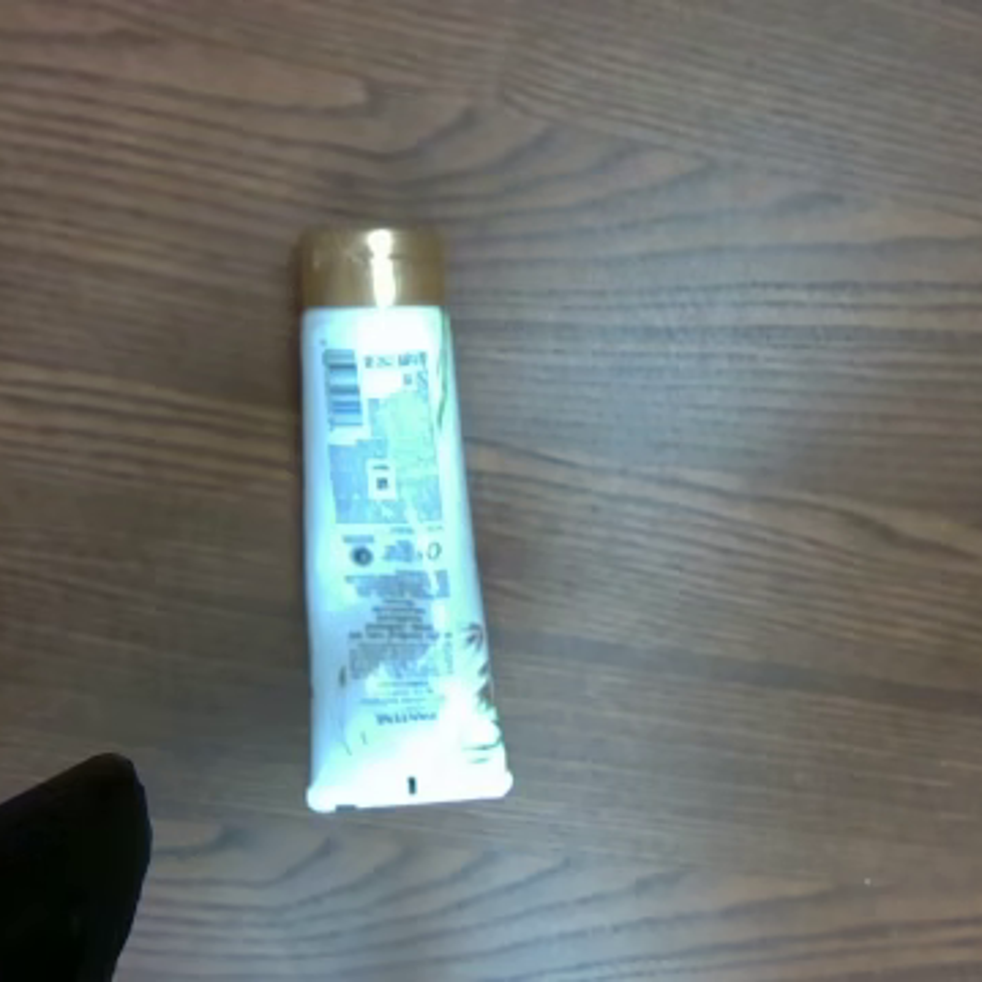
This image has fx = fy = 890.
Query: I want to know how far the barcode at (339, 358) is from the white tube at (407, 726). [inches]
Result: ~5.3 in
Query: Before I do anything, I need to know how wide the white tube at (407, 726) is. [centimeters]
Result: ~5.8 cm
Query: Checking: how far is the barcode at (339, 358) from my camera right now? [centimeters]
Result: ~29.0 cm
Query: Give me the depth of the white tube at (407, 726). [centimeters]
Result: ~32.4 cm
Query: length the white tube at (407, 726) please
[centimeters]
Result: ~19.1 cm
